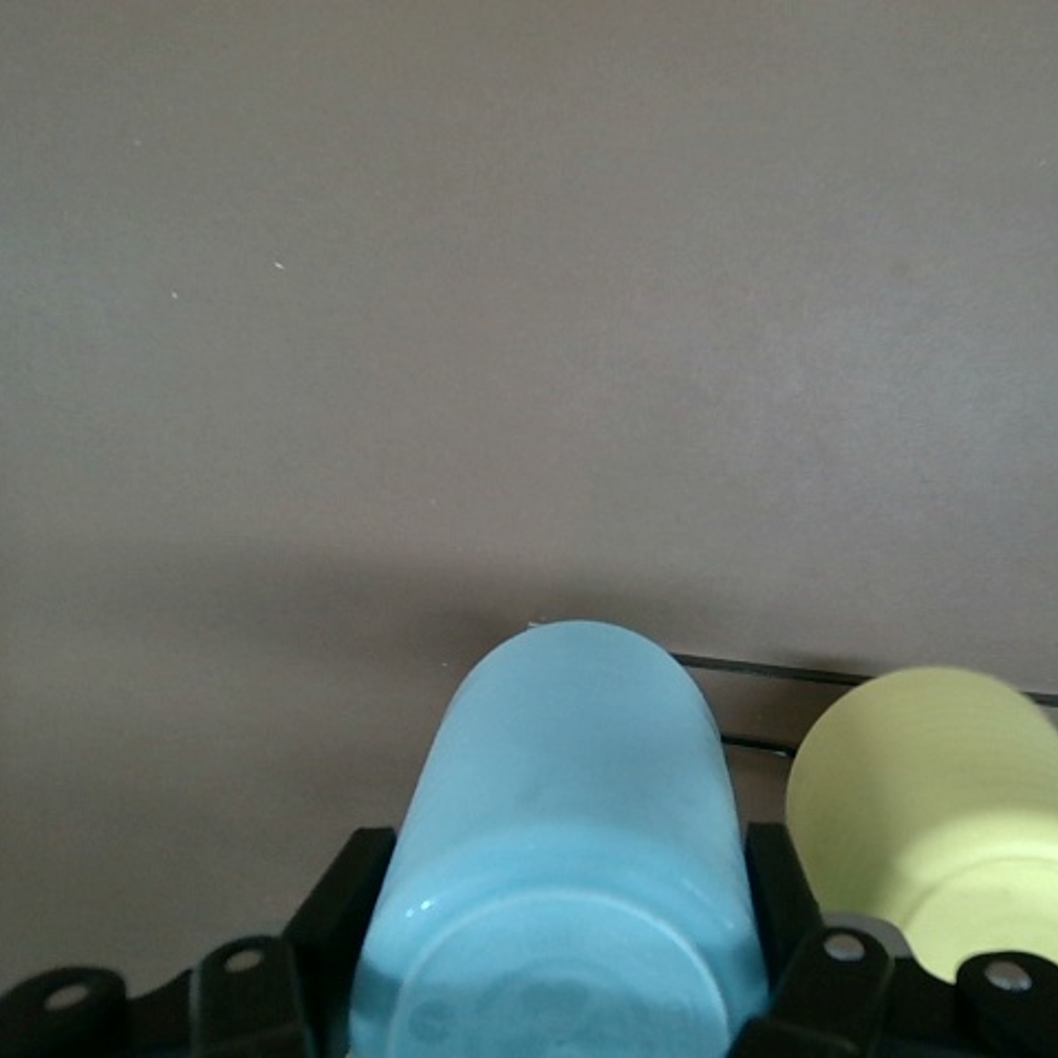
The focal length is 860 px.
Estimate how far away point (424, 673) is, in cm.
31.1
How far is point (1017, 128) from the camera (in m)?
0.29
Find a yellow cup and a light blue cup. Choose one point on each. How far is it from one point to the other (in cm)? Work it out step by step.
Yellow cup: pixel (988, 851), depth ≈ 15.7 cm
Light blue cup: pixel (560, 838), depth ≈ 12.0 cm
Difference across the image ≈ 7.8 cm
Depth difference = 15.7 - 12.0 = 3.7 cm
Total distance = √(difference across the image² + depth difference²) = √(7.8² + 3.7²) = 8.6 cm
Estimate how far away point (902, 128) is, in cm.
29.4
